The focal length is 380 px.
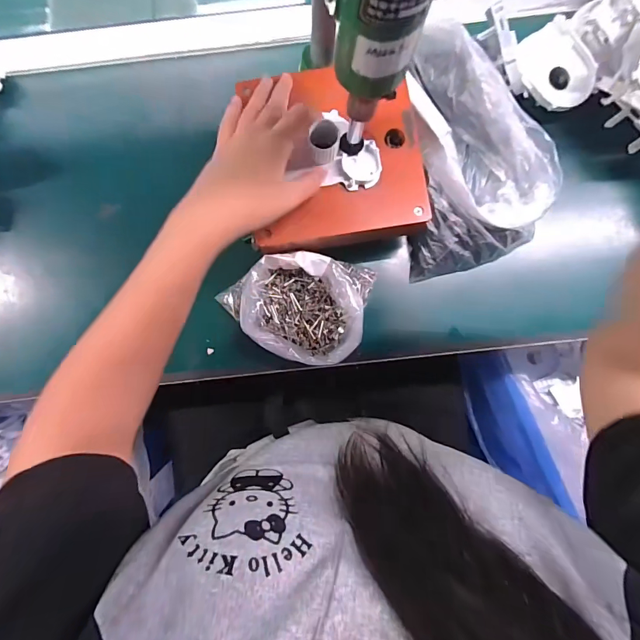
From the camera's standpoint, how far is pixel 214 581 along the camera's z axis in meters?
0.227

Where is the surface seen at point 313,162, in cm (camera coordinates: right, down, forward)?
(-0.5, -12.9, 30.5)

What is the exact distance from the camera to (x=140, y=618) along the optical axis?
0.205m

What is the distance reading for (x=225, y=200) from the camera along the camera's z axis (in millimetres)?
269

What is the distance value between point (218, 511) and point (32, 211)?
37.0 centimetres

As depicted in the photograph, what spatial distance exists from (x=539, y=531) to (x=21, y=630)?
11.06 inches

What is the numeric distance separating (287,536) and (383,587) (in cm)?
6.7

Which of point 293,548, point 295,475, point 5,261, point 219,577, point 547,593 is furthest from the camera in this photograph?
point 5,261

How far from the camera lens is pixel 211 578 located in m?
0.228

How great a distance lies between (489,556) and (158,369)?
0.822 feet

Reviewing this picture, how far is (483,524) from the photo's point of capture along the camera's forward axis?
0.241m

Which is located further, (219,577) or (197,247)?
(197,247)

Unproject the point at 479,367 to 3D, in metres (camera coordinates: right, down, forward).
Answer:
(0.243, 0.071, 0.605)

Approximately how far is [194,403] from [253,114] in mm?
357

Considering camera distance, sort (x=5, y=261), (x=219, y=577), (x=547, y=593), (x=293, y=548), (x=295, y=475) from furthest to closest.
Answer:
1. (x=5, y=261)
2. (x=295, y=475)
3. (x=293, y=548)
4. (x=219, y=577)
5. (x=547, y=593)

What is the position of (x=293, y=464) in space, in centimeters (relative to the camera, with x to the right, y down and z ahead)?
(-2.4, 12.5, 33.7)

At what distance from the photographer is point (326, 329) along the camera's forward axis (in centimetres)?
36.8

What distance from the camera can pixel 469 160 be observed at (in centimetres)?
40.4

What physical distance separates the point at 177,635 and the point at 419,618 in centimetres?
12.7

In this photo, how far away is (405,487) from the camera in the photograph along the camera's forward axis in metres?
0.279

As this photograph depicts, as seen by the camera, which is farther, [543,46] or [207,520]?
[543,46]

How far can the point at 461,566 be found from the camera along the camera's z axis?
213mm

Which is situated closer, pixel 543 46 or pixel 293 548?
pixel 293 548
